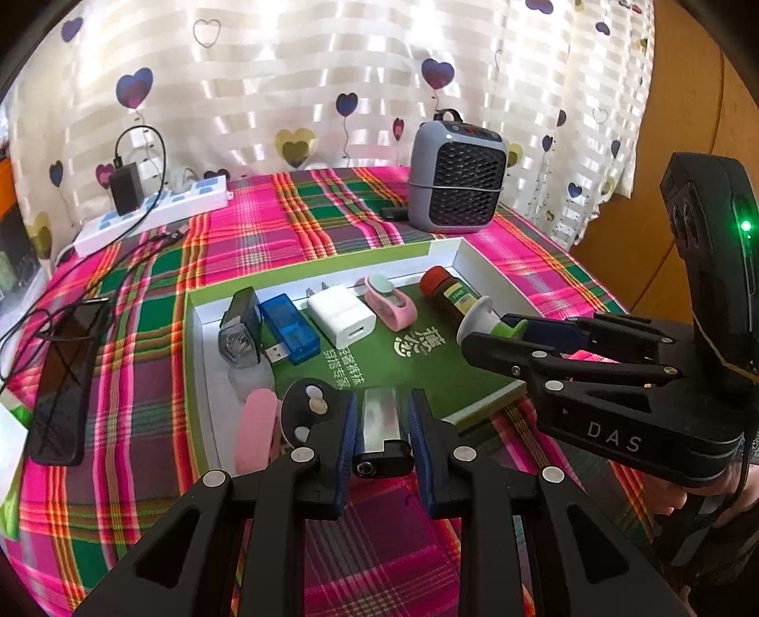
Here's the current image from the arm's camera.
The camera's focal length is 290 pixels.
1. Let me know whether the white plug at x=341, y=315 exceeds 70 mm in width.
No
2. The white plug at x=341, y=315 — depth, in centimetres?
Maybe 19.2 cm.
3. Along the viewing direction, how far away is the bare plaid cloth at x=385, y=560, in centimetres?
Roughly 11.2 cm from the viewpoint.
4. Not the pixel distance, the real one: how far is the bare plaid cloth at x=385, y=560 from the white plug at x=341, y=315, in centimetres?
15.1 cm or so.
